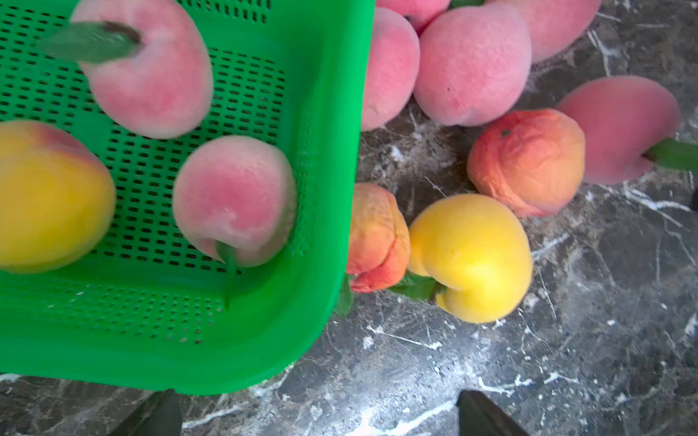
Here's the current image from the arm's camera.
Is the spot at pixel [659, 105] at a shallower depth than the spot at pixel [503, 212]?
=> No.
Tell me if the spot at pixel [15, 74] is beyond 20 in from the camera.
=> No.
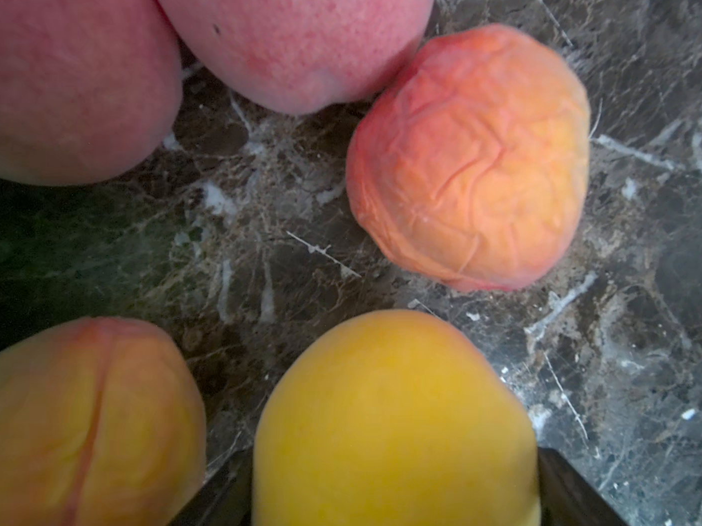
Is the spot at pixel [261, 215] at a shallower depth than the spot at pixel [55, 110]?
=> No.
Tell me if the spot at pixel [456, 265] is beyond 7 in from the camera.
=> No.
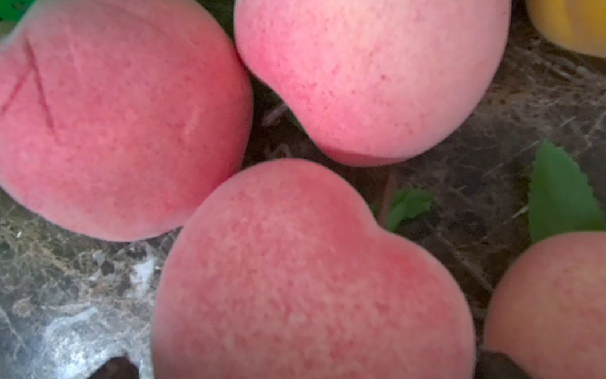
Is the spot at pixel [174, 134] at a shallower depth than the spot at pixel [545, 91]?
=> Yes.
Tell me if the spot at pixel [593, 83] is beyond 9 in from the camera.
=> No.
